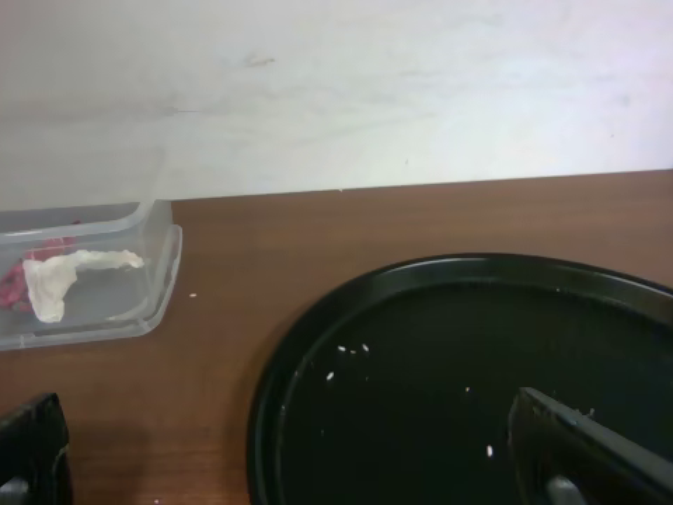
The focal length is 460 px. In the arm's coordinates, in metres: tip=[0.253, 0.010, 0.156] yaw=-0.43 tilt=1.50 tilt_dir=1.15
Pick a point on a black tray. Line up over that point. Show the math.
Black tray: pixel (377, 421)
Going straight down, the gripper lands: below the picture
Offset right in the picture ≈ 0.045 m
Offset up in the picture ≈ 0.132 m
Picture right, in the arm's axes = (cos(yaw), sin(yaw)) = (cos(-0.43), sin(-0.43)) = (0.909, -0.417)
Picture up, in the arm's axes = (-sin(yaw), cos(yaw)) = (0.417, 0.909)
Move = offset right × picture right + offset up × picture up = 0.045 × (0.909, -0.417) + 0.132 × (0.417, 0.909) = (0.096, 0.101) m
Target = tip + move = (0.253, 0.010) + (0.096, 0.101) = (0.349, 0.111) m
Distance to move = √(0.096² + 0.101²) = 0.139 m
Already lined up (within 0.02 m)? 0.139 ≥ 0.02, so no
